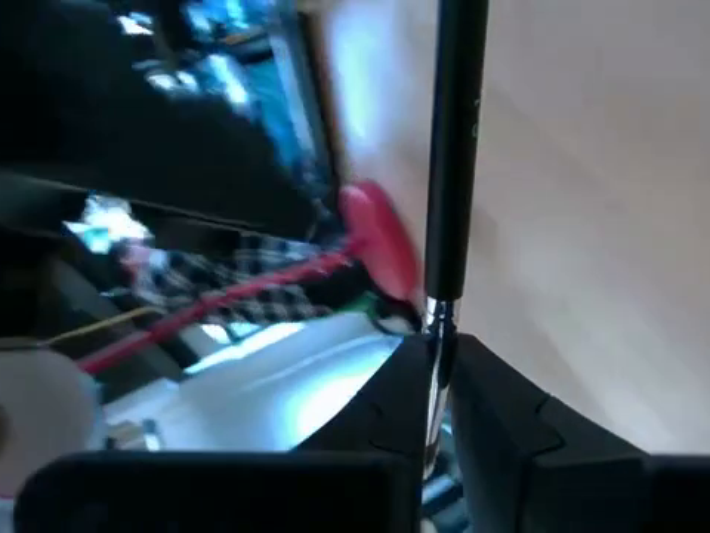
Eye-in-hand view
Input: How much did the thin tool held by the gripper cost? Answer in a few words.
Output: Can't tell from the photo.
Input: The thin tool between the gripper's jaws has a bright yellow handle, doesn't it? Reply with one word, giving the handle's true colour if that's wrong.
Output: Black
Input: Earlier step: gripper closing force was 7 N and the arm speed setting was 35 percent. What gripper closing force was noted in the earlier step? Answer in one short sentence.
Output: The gripper closing force was 7 N.
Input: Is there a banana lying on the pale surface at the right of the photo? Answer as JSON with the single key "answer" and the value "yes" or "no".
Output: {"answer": "no"}
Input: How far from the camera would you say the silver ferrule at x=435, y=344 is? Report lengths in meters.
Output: Roughly 0.095 m
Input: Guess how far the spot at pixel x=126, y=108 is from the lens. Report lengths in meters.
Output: Roughly 0.117 m
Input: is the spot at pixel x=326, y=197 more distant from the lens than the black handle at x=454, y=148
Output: Yes
